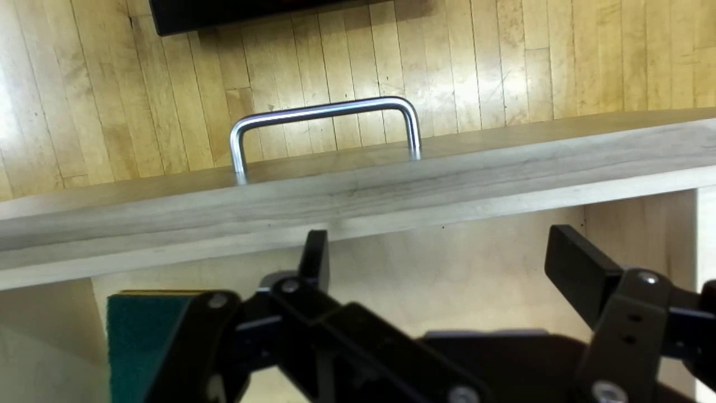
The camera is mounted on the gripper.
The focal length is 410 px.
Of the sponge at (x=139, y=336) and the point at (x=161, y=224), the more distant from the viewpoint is the sponge at (x=139, y=336).
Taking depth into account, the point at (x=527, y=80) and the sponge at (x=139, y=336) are 0.915 meters apart.
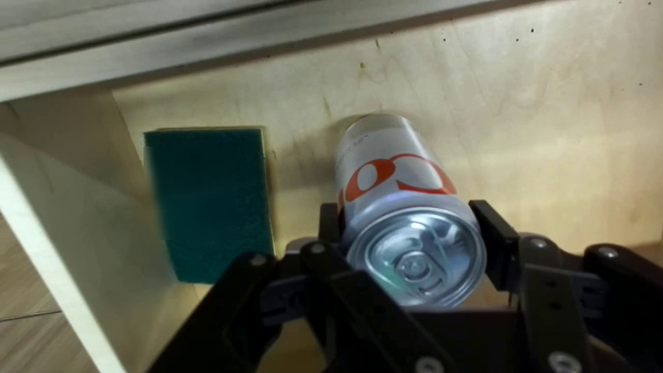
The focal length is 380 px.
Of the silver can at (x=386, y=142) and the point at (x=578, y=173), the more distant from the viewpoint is the point at (x=578, y=173).
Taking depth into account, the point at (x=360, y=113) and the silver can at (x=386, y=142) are 0.065 meters apart.
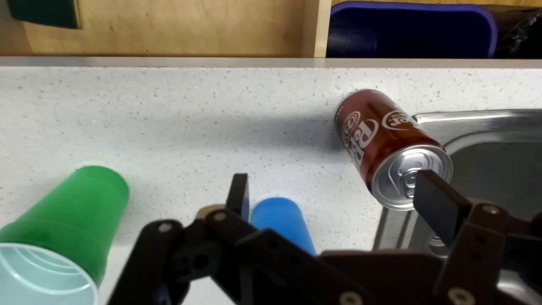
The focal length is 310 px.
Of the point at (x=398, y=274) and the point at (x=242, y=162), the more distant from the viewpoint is the point at (x=242, y=162).
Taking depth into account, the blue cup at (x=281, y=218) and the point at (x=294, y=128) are 0.091 meters apart.
